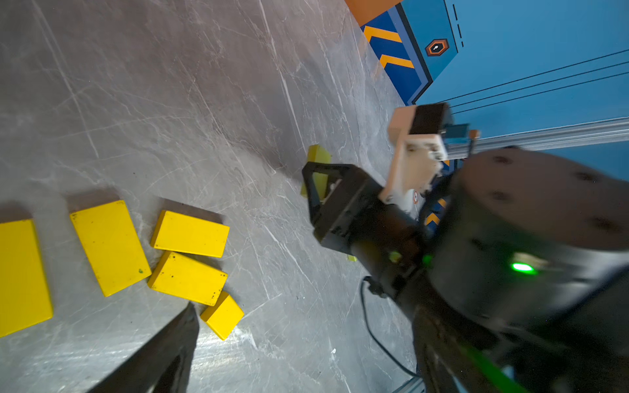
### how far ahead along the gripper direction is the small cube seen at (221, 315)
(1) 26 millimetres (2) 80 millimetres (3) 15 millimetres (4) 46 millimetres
2

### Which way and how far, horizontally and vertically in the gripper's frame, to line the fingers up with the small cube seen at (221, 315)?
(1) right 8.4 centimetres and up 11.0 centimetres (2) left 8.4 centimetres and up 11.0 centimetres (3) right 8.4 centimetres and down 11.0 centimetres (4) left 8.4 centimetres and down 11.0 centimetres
4

